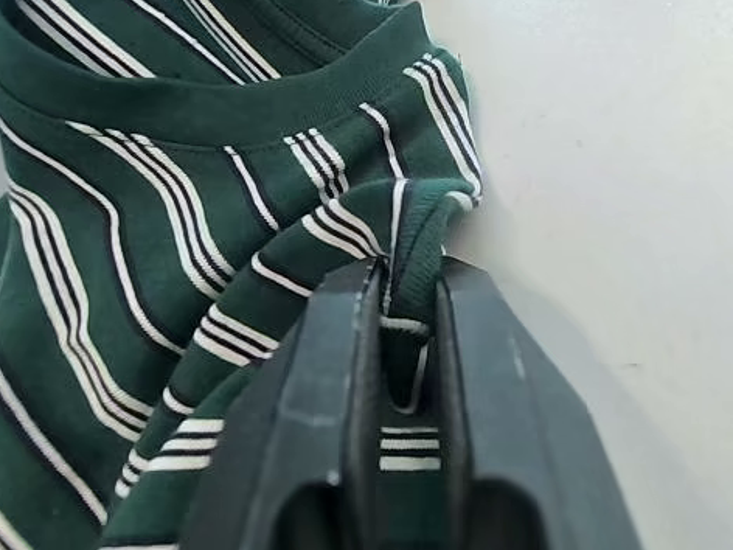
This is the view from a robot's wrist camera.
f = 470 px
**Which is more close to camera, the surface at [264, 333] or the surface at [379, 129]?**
The surface at [264, 333].

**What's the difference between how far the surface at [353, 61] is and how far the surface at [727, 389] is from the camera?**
0.048 m.

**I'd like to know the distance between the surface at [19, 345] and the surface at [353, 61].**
0.107 m.

